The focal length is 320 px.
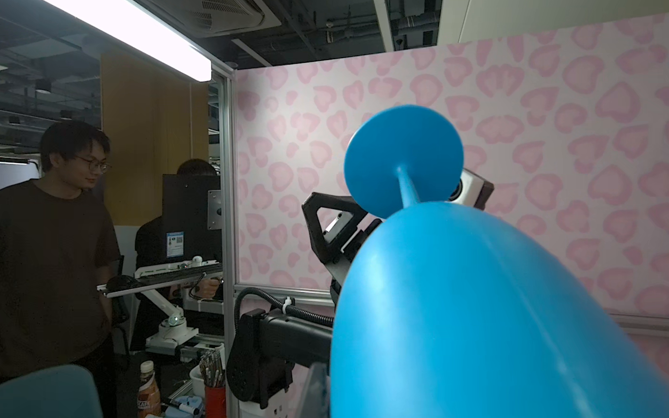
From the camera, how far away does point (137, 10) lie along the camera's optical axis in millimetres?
513

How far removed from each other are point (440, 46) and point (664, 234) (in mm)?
559

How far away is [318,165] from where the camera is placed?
79.1 centimetres

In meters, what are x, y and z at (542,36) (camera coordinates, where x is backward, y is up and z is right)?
(-0.648, 0.331, 0.424)

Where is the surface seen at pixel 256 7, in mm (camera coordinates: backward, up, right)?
(-2598, 1579, -653)

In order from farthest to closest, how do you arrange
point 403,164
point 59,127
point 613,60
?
point 59,127, point 613,60, point 403,164

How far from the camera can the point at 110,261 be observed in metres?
1.427

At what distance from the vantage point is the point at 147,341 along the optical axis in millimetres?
1339

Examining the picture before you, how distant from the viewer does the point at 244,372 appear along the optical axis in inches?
17.84

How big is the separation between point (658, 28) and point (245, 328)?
887 mm

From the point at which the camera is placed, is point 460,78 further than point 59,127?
No

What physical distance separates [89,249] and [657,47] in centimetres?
183.2

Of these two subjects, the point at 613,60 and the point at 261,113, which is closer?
the point at 613,60

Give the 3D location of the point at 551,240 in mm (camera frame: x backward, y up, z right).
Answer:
(-675, -60, 454)

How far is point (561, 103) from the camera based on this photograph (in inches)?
25.64

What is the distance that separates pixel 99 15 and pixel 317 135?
46.0cm

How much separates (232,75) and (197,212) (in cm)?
37.9

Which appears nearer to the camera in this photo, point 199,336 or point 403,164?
point 403,164

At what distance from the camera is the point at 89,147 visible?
128.6 cm

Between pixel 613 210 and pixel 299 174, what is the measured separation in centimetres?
67.0

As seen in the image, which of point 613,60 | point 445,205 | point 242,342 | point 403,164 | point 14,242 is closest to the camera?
point 445,205

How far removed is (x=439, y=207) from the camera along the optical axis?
97 millimetres

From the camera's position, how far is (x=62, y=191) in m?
1.266
